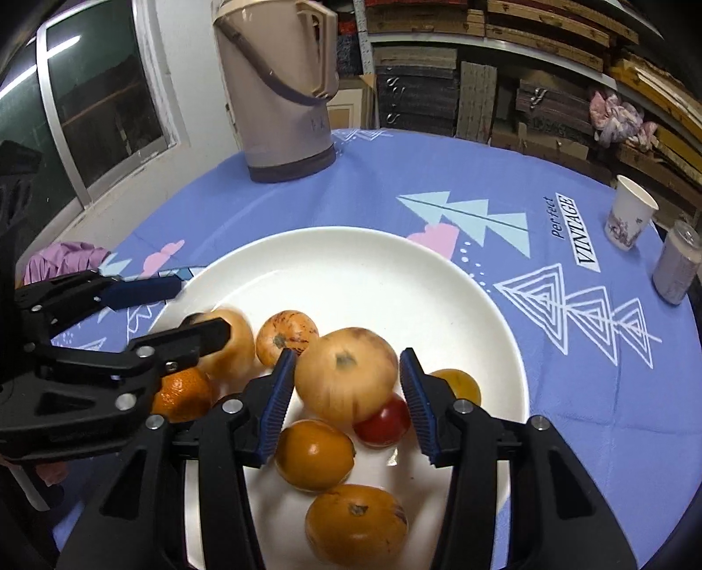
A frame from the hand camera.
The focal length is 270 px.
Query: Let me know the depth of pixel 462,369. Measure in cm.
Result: approximately 14.8 cm
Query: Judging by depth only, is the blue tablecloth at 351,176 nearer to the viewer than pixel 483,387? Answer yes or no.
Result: no
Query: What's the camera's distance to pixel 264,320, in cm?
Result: approximately 20.0 cm
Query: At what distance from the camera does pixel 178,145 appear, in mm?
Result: approximately 1018 mm
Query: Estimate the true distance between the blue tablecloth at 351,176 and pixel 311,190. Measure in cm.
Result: approximately 6.3 cm
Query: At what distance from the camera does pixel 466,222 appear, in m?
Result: approximately 0.266 m
